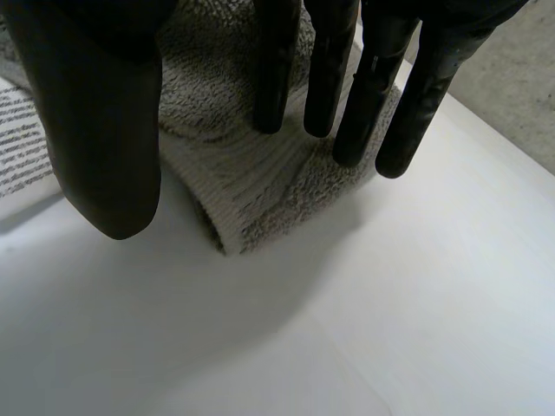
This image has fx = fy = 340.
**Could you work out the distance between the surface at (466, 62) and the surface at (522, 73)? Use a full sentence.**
The real-world distance between the surface at (466, 62) and the surface at (522, 73) is approximately 7.6 cm.

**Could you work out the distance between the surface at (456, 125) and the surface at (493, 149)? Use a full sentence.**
The real-world distance between the surface at (456, 125) and the surface at (493, 149) is approximately 5.8 cm.

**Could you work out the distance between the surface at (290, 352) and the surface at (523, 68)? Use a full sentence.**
The real-world distance between the surface at (290, 352) and the surface at (523, 68) is approximately 55.2 cm.

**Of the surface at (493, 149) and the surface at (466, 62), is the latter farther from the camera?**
Yes

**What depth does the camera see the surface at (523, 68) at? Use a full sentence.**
The surface at (523, 68) sits 48.5 cm from the camera.

